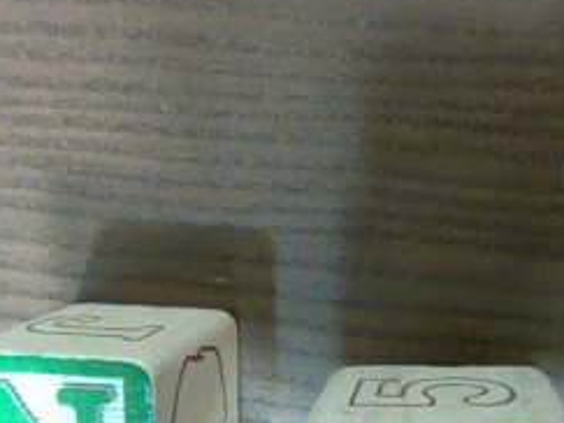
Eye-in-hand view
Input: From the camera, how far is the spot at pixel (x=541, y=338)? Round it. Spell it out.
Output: Eleven centimetres.
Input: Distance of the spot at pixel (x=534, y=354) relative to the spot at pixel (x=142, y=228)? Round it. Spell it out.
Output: Seven centimetres.
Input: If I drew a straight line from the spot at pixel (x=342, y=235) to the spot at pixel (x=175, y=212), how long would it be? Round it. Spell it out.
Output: Three centimetres.
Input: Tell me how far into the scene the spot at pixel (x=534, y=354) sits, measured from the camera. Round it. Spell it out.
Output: Eleven centimetres.
